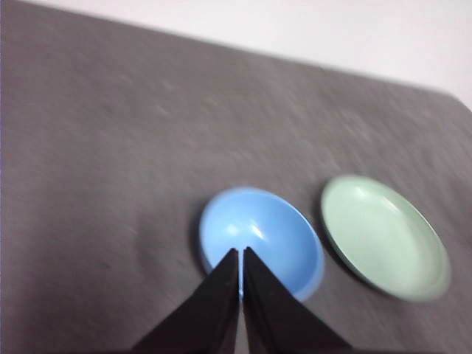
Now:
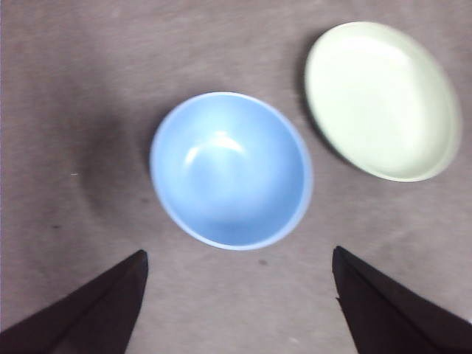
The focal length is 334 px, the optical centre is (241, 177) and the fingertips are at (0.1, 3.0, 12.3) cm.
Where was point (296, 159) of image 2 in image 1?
[311, 249]
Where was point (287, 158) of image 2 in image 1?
[304, 248]
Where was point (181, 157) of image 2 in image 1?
[222, 233]
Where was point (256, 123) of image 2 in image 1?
[282, 220]
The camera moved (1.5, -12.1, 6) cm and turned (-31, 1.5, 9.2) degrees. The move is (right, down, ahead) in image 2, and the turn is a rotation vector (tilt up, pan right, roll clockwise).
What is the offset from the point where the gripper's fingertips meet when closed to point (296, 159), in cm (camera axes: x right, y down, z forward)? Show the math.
Same point in image 1: (311, 249)
Lens distortion: small
Without the rotation = (311, 249) rotated by (31, -1.5, -9.2) degrees = (300, 52)
Shift in y = 52 - 159 = -107 px
Pixels from centre = 52 - 177 = -125 px
Depth = (focal length * move down - pixels from centre * move ahead) / shift = (334 * (-12.1) - (-125) * 6) / (-107) = (-4041.4 - (-750)) / (-107) = -3291.4 / (-107) = 30.8 cm
Right of the camera = (x - centre x) * depth / focal length = (296 - 241) * 30.8 / 334 = 5.1 cm
Down from the camera = (y - centre y) * depth / focal length = (159 - 177) * 30.8 / 334 = -1.7 cm
Offset = (right, down, depth) - fingertips = (5.1, -1.7, 30.8) - (0.1, 3.0, 12.3) = (5.0, -4.7, 18.5) cm
Is that point where the fingertips would close? no
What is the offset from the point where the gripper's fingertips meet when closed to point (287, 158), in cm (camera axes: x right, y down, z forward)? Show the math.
Same point in image 1: (304, 248)
Lens distortion: small
Without the rotation = (304, 248) rotated by (31, -1.5, -9.2) degrees = (293, 52)
Shift in y = 52 - 158 = -106 px
Pixels from centre = 52 - 177 = -125 px
Depth = (focal length * move down - pixels from centre * move ahead) / shift = (334 * (-12.1) - (-125) * 6) / (-106) = (-4041.4 - (-750)) / (-106) = -3291.4 / (-106) = 31.1 cm
Right of the camera = (x - centre x) * depth / focal length = (287 - 241) * 31.1 / 334 = 4.3 cm
Down from the camera = (y - centre y) * depth / focal length = (158 - 177) * 31.1 / 334 = -1.8 cm
Offset = (right, down, depth) - fingertips = (4.3, -1.8, 31.1) - (0.1, 3.0, 12.3) = (4.2, -4.8, 18.8) cm
Is that point where the fingertips would close? no
